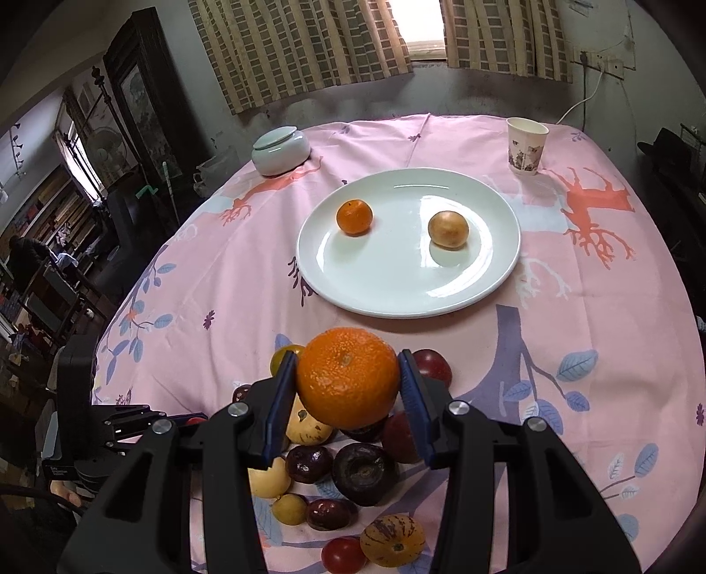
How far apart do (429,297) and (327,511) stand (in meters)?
0.203

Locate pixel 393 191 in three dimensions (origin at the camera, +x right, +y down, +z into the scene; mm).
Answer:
(63, -138, 367)

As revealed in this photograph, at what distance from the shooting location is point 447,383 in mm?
180

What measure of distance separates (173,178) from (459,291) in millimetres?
1849

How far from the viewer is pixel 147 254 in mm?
1687

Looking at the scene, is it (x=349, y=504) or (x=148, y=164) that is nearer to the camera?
(x=349, y=504)

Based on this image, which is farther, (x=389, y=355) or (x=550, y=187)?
(x=550, y=187)

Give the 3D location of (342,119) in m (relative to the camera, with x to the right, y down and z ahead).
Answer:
(-0.031, -0.782, 1.085)

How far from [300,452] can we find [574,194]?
462 mm

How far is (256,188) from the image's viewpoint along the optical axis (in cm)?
54.6

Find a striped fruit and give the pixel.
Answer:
(392, 541)

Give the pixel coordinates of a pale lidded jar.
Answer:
(279,149)

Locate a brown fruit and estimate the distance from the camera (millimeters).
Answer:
(448, 230), 267 millimeters

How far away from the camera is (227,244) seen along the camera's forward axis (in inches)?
16.48

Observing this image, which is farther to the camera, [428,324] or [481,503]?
[428,324]

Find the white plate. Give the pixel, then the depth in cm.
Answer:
[375,287], 27.6 cm

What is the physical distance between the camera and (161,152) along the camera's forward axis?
1266 mm

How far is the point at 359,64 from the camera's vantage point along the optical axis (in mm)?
776

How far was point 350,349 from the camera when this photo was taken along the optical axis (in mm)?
113

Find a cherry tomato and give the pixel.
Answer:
(343, 555)

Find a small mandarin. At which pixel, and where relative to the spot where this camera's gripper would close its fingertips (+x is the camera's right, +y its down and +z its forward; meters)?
(354,217), offset (0.004, -0.122, 0.187)

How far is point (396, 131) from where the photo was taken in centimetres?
53.7

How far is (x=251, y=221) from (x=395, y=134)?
0.365m
